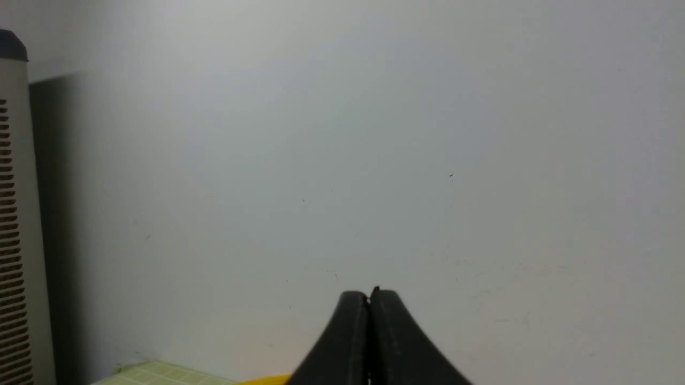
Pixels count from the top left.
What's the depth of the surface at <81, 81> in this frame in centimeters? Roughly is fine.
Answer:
94cm from the camera.
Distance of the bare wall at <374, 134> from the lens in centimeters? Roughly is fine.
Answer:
Approximately 65cm.
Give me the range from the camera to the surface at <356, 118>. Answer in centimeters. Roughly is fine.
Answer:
Roughly 66cm from the viewpoint.
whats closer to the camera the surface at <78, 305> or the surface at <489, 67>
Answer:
The surface at <489, 67> is the nearer one.
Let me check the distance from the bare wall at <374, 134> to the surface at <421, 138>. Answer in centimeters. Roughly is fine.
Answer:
7cm or so.
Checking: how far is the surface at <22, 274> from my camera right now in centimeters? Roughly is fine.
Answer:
The surface at <22, 274> sits about 100cm away.
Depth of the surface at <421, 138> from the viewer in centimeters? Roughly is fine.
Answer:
About 62cm.
